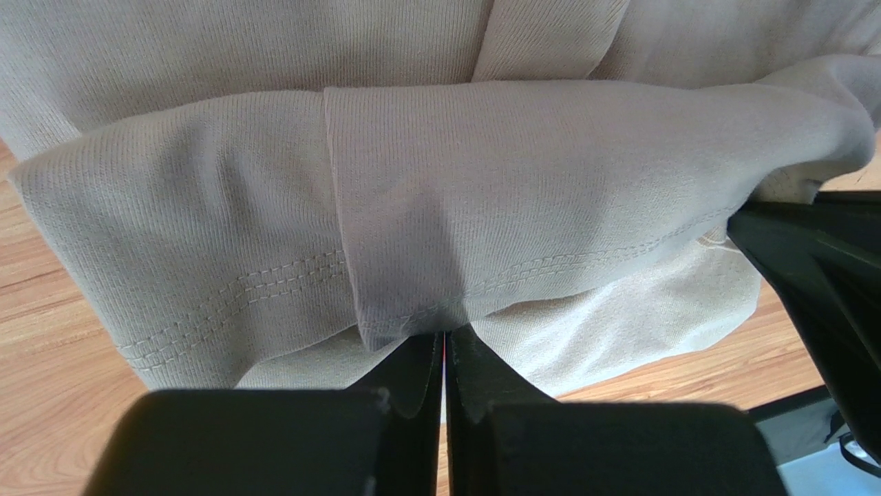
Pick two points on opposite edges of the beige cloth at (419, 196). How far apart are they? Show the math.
Actual span ≈ 18.2 cm
Opposite edges: (22, 196), (811, 196)
Span in pixels = 811 − 22 = 789 px
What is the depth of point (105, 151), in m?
0.078
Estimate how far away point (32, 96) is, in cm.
8.7
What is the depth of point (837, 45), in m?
0.125
